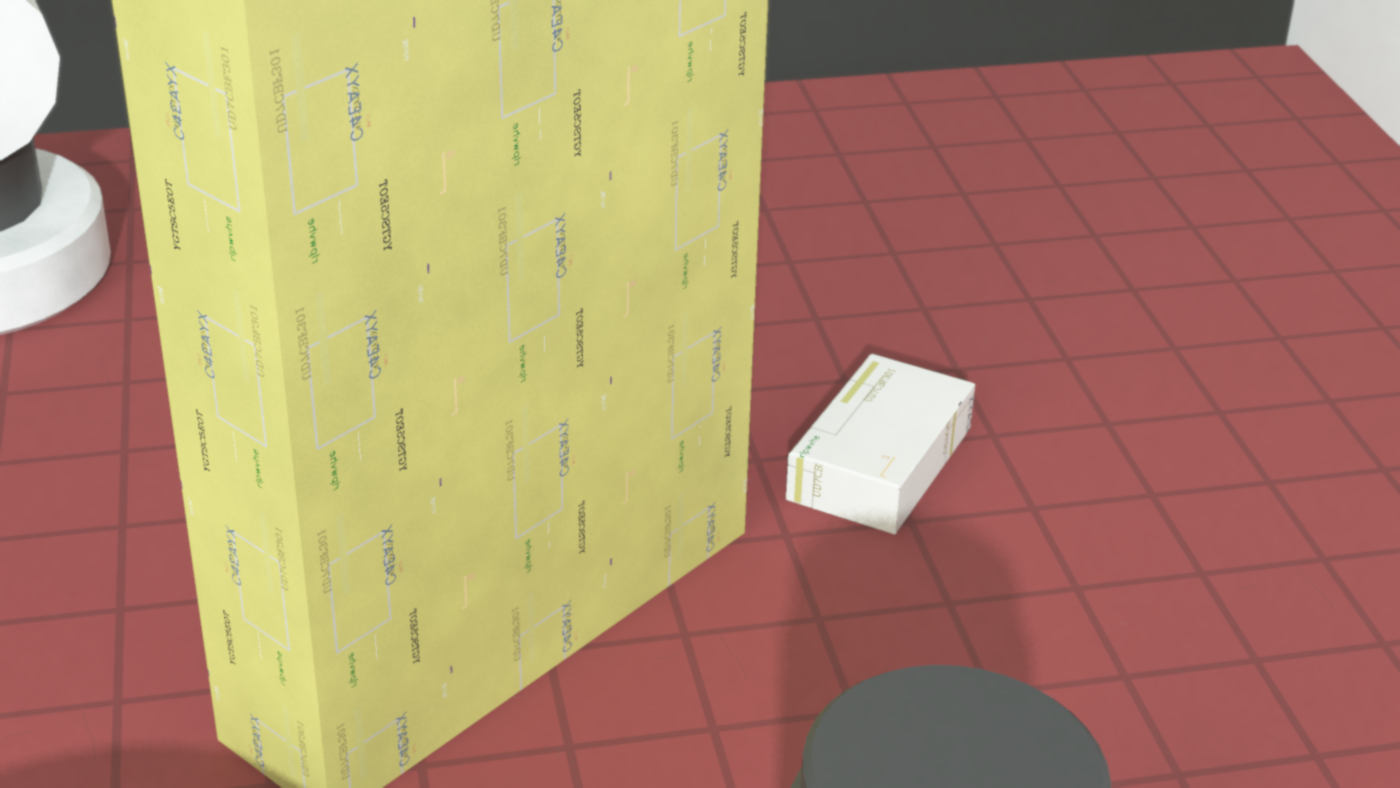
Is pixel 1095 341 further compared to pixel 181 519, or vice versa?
pixel 1095 341

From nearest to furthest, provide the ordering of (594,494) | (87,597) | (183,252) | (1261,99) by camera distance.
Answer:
(183,252), (594,494), (87,597), (1261,99)

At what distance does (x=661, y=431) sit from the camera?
70.9 centimetres

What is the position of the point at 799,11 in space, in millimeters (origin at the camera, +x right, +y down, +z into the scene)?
(142, -547, 3046)

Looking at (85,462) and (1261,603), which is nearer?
(1261,603)

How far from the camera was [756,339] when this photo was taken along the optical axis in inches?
34.92

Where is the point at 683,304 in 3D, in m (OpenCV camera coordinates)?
(-0.005, -0.029, 0.690)

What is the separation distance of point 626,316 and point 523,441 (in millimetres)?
52

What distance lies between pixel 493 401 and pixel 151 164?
0.127 meters

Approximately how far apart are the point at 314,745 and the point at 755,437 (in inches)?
9.87

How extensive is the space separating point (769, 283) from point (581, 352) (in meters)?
0.277

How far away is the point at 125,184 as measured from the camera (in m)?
0.984

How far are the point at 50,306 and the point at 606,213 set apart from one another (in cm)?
34.1

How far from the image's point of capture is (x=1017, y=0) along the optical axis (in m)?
3.095

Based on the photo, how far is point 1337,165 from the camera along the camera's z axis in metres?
1.026

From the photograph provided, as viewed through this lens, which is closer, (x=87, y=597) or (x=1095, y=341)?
(x=87, y=597)

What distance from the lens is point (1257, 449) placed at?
32.67 inches

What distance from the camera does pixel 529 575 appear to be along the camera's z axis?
0.683 m

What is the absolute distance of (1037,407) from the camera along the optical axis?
0.850 meters

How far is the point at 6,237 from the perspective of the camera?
2.864 ft

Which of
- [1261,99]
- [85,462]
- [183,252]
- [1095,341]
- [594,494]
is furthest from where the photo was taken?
[1261,99]

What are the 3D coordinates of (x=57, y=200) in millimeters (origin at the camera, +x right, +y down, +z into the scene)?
(-271, -82, 899)

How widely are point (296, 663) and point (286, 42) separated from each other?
0.648 ft
